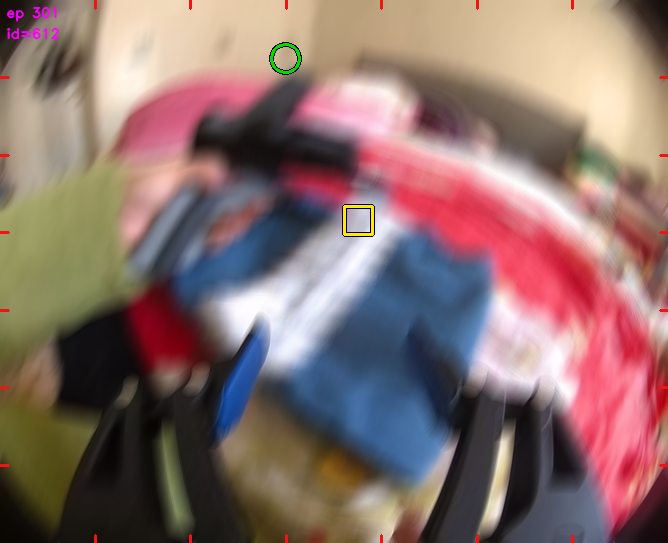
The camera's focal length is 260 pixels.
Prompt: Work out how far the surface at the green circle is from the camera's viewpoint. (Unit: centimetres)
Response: Looks like 204.0 cm.

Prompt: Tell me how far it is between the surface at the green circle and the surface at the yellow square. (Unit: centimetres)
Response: approx 286.6 cm

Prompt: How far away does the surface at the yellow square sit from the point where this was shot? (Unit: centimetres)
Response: I'd estimate 25.2 cm.

